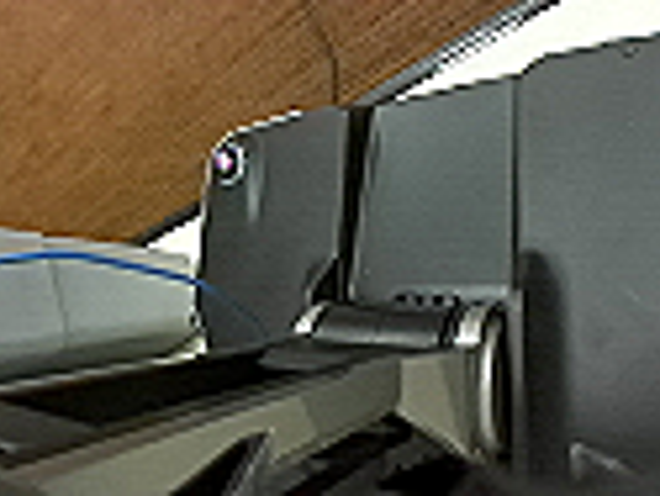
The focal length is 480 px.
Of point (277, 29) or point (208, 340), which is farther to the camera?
point (277, 29)

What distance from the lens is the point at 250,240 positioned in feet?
2.00

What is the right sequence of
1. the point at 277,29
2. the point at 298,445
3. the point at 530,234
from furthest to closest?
the point at 277,29
the point at 530,234
the point at 298,445

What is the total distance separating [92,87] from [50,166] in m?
0.24

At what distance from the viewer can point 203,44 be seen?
1.00 metres

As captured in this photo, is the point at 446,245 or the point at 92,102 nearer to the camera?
the point at 446,245

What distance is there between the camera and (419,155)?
0.54m

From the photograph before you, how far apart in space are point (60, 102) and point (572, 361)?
1280 millimetres

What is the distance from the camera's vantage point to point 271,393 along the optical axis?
20.2 cm

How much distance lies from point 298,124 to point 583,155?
0.33 m

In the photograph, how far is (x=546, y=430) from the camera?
0.38 m

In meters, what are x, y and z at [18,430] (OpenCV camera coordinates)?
(-0.106, 0.062, 0.168)

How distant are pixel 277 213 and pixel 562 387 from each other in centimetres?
36.5

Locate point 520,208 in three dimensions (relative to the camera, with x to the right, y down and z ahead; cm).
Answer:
(17.4, -3.6, 42.9)

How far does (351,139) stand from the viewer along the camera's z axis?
0.56 metres

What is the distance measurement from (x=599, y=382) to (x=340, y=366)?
0.777ft

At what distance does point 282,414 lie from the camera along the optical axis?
0.20 meters

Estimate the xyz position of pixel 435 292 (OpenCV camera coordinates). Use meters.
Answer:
(0.109, 0.046, 0.487)

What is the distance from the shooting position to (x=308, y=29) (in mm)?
883

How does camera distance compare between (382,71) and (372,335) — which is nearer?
(372,335)

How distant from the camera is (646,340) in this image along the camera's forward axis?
36.7 centimetres

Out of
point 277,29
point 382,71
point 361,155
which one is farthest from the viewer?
point 277,29

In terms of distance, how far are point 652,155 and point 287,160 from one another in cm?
38.4
